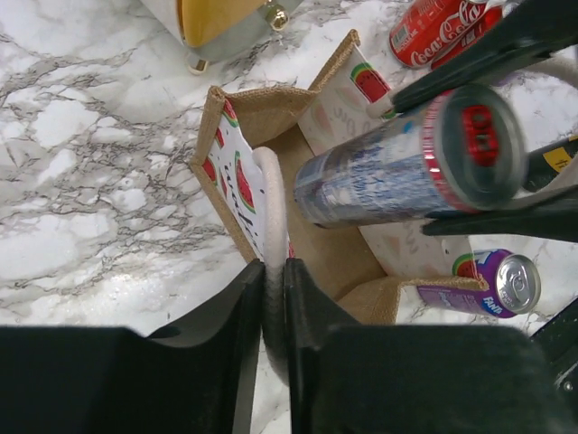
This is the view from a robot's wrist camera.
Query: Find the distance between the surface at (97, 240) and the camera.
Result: 32.9 centimeters
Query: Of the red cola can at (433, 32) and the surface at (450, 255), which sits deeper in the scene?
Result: The red cola can at (433, 32)
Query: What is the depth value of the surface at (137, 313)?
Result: 33.0 centimeters
